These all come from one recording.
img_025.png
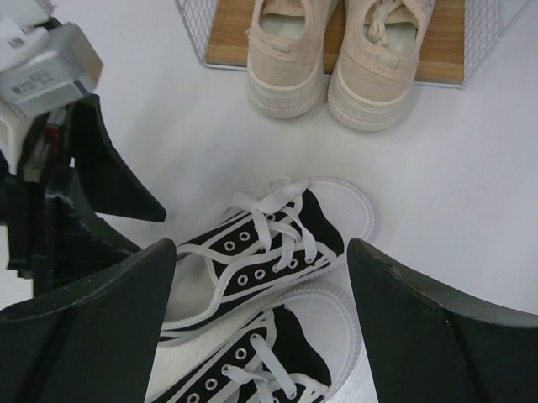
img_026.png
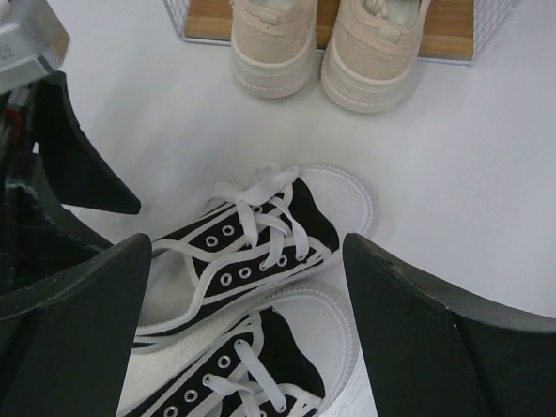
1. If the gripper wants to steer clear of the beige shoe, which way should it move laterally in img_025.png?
left
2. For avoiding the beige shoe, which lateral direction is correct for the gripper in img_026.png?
left
